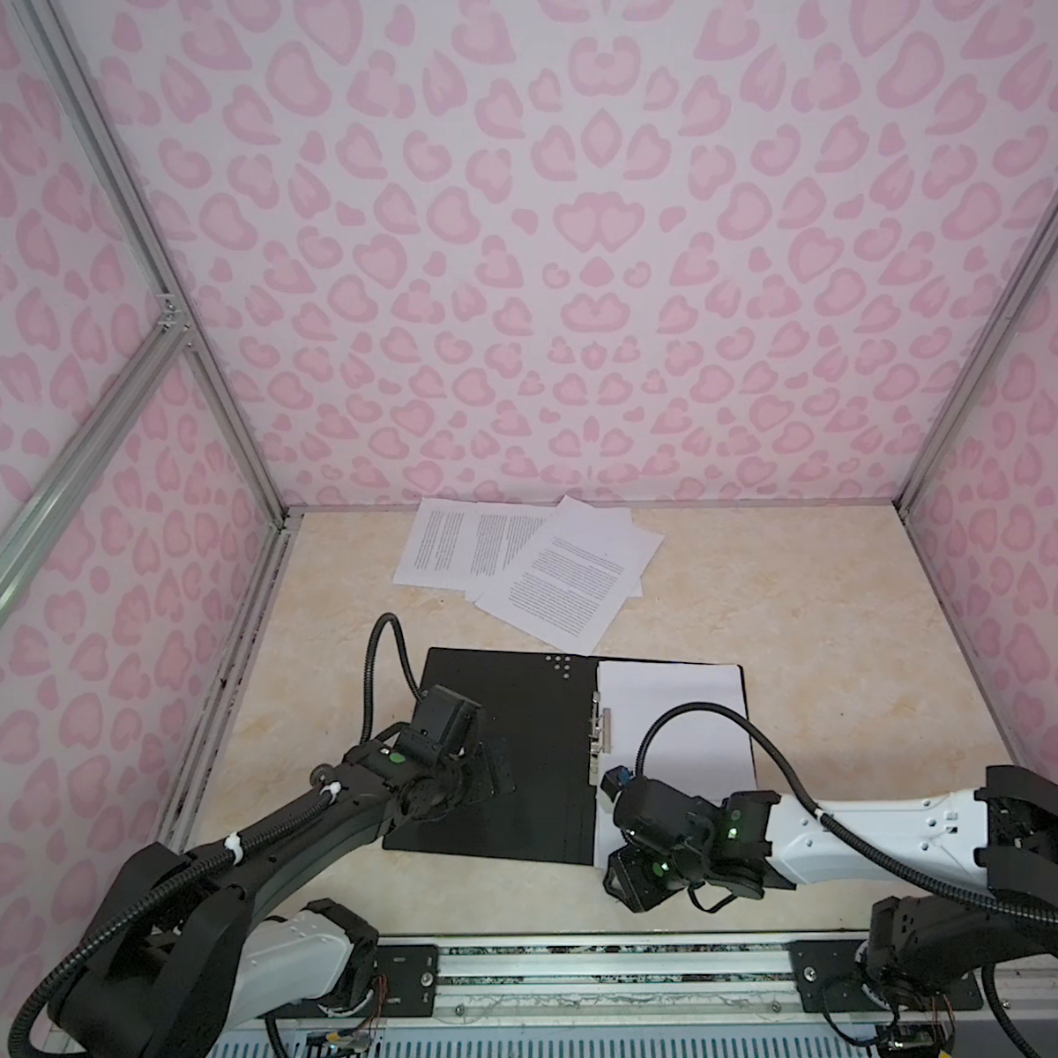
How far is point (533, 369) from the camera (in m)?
1.06
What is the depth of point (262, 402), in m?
1.09
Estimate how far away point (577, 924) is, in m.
0.79
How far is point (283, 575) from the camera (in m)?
1.15
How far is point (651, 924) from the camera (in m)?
0.79
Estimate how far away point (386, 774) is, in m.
0.61
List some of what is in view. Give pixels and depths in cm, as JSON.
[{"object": "aluminium frame diagonal bar", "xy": [168, 335], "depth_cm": 90.6}]
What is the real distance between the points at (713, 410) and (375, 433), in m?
0.58
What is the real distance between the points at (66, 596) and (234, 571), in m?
0.39
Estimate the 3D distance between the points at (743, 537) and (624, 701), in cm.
41.1
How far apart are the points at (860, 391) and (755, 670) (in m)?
0.49
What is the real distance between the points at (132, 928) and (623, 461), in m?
0.96
